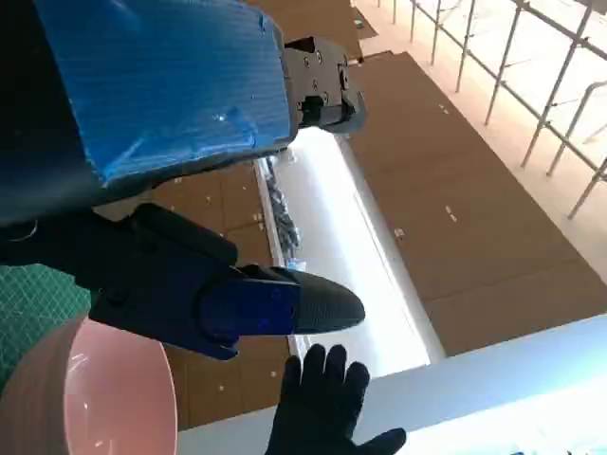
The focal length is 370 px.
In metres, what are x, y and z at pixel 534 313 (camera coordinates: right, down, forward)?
(0.799, 0.287, 1.268)

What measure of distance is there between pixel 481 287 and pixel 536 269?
8.22 inches

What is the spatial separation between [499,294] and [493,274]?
80 millimetres

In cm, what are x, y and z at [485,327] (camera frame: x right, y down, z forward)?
(63.4, 33.8, 128.1)

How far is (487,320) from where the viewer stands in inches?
50.79

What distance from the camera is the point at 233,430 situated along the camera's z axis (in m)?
0.804

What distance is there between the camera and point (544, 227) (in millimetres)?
1427

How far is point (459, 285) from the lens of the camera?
54.36 inches

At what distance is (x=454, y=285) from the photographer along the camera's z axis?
4.544ft

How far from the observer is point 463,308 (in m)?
1.335

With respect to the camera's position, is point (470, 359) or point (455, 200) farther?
point (455, 200)

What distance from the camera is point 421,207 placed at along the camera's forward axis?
5.258 feet

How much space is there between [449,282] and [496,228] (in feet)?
1.012

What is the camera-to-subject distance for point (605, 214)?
1.632 metres

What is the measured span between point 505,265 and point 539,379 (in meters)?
0.742

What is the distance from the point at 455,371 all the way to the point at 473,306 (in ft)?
2.096

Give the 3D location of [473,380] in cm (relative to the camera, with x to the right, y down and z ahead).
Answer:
(34.6, 30.4, 74.4)

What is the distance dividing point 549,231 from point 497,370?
0.913m

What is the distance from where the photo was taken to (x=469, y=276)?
1.391m
